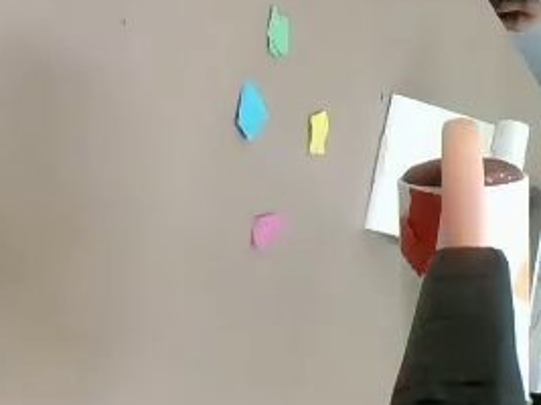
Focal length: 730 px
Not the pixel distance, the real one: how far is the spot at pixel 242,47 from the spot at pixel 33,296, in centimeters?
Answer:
17.3
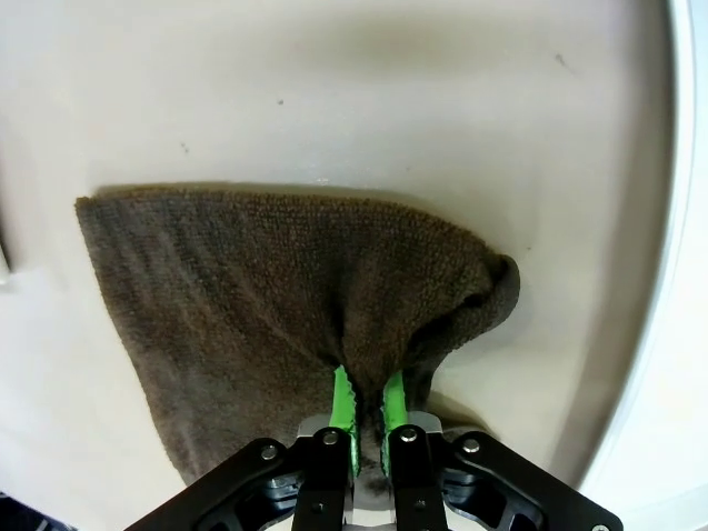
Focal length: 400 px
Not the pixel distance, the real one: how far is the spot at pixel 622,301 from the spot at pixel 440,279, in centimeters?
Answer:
7.9
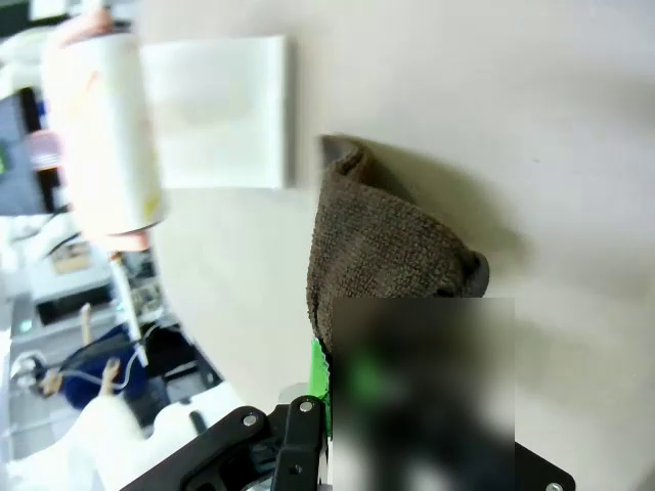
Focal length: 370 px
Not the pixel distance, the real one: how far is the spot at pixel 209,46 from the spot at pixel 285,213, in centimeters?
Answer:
13.3
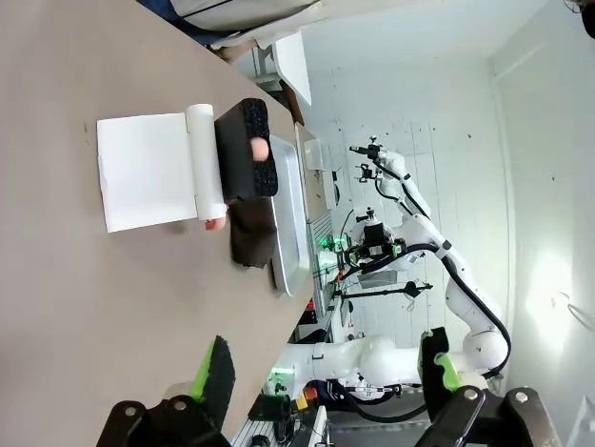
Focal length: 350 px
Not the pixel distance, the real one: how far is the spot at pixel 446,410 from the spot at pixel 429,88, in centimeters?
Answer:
375.3
